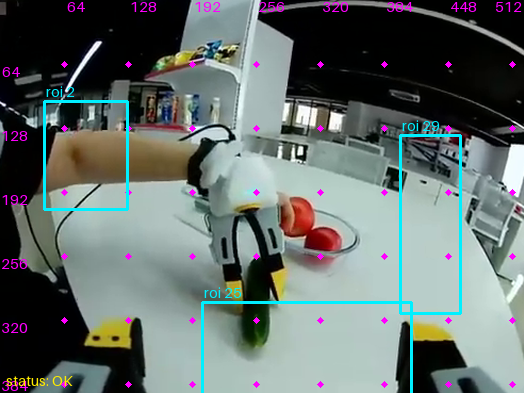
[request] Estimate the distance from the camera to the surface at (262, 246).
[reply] 28.6 cm
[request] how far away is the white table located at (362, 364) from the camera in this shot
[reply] 19.1 cm
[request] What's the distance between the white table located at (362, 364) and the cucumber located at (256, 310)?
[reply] 15.1 cm
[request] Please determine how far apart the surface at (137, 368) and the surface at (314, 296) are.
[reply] 29.4 cm
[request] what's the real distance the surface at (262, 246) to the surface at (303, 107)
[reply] 603.1 cm
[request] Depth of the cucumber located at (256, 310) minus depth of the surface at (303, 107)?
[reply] -541.7 cm
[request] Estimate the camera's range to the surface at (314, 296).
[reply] 30.8 cm
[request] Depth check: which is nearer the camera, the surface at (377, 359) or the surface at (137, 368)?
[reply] the surface at (137, 368)
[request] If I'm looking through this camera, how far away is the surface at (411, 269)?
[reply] 38.8 cm
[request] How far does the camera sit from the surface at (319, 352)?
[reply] 21.2 cm
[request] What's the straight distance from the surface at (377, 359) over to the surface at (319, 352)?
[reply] 8.0 cm
